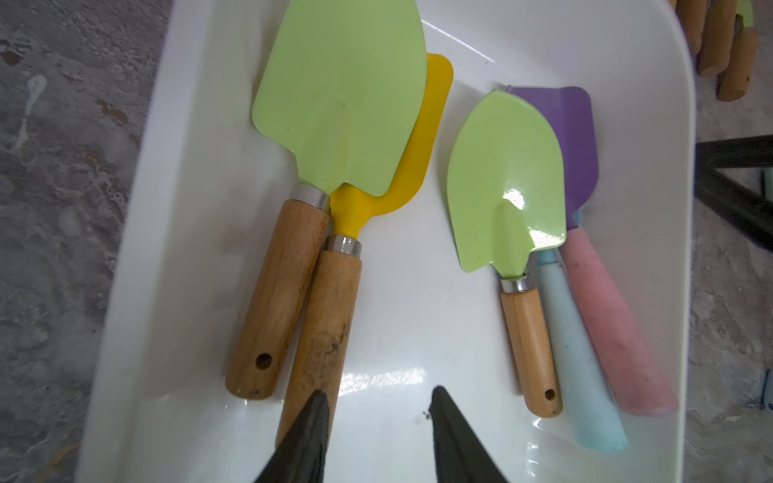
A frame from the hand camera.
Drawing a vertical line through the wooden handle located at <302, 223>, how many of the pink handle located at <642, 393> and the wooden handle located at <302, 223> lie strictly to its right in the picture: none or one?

one

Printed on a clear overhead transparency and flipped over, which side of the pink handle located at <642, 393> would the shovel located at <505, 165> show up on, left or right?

right

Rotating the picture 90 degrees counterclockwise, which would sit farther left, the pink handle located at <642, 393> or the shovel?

the shovel

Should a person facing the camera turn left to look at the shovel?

yes

